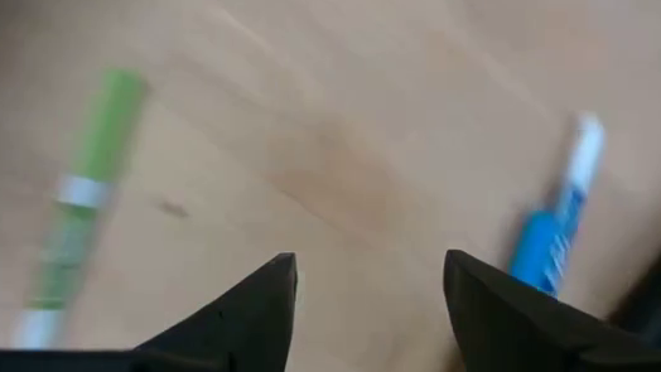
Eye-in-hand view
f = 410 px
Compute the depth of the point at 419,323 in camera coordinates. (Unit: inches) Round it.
About 8 in.
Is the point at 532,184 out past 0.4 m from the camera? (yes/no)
no
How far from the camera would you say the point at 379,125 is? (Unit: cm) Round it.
18 cm, roughly.
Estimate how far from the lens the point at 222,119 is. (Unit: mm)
Roughly 178 mm.
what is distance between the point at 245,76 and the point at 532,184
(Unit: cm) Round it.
They're about 14 cm apart.
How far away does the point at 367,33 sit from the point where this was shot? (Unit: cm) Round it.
Maybe 18 cm.
